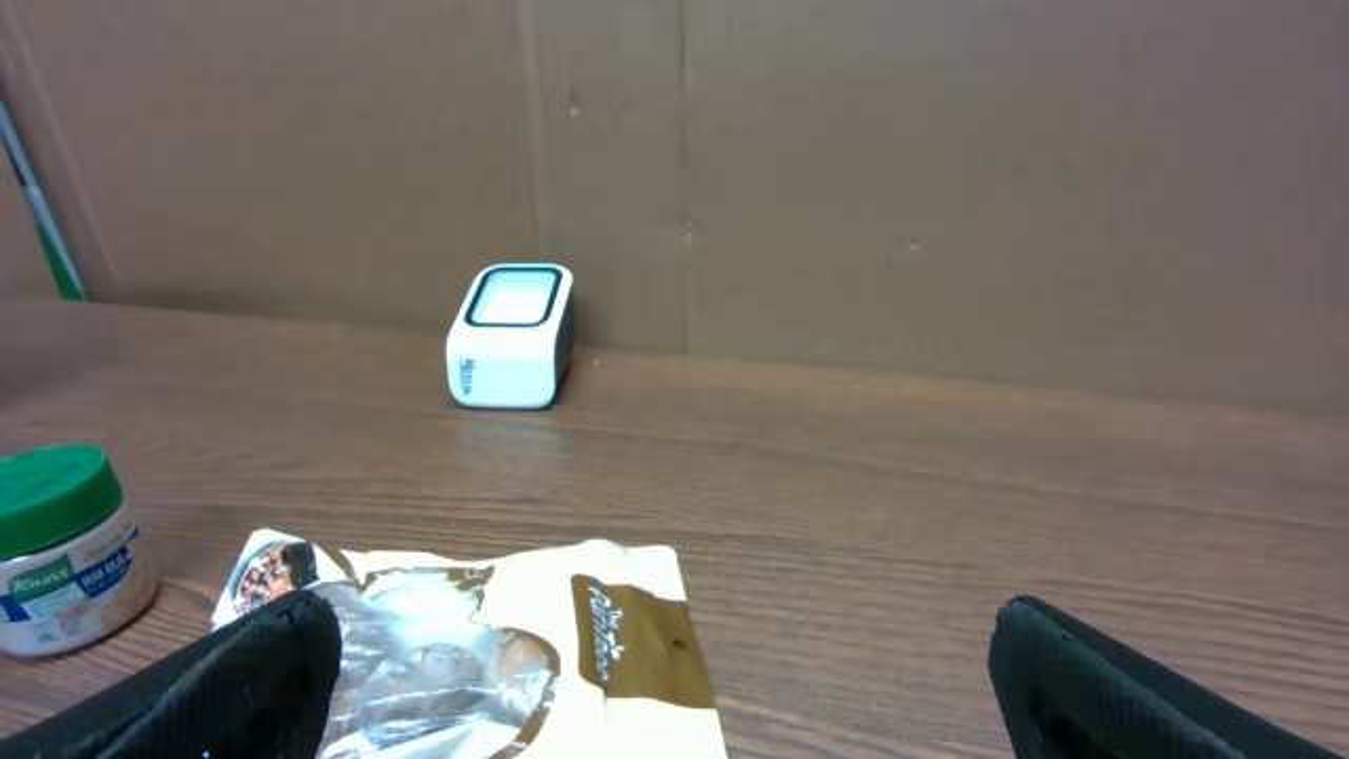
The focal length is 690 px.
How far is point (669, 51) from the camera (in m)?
0.556
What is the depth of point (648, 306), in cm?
65.3
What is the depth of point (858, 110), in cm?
53.3
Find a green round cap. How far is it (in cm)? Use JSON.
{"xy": [57, 481], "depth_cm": 32.1}
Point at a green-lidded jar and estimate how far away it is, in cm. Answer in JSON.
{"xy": [76, 570], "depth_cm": 32.2}
